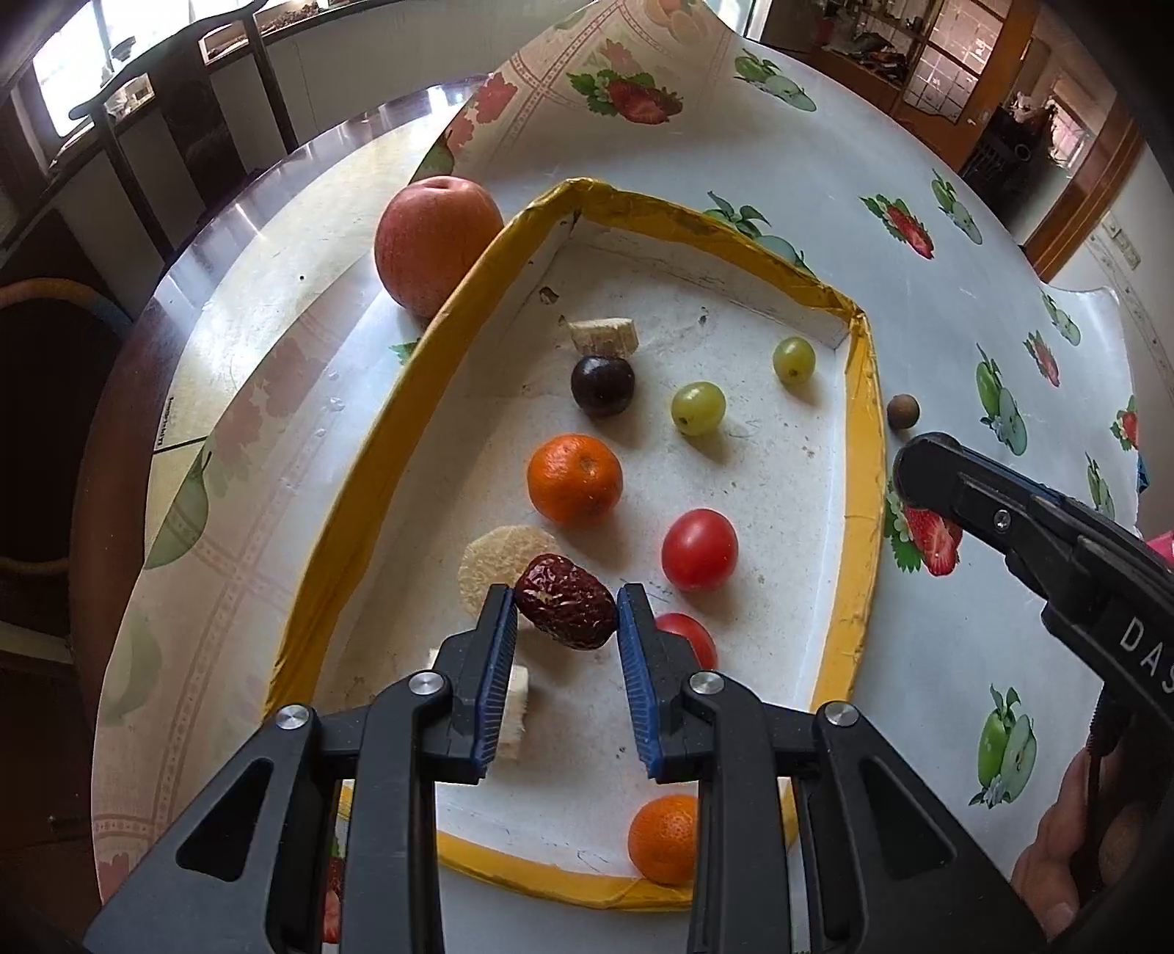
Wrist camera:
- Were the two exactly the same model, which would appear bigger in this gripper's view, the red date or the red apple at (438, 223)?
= the red date
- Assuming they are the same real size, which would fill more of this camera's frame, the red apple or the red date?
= the red date
